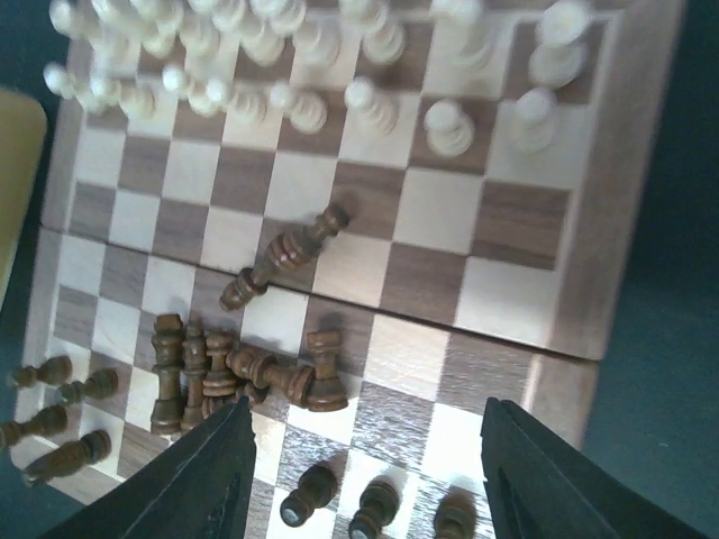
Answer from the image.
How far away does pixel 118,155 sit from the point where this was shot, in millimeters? 230 millimeters
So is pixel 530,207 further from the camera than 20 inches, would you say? no
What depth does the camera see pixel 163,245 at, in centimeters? 21.8 centimeters
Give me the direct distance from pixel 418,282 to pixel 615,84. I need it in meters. 0.097 meters
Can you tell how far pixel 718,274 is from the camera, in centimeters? 15.9 centimeters
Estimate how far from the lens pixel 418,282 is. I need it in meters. 0.173 meters
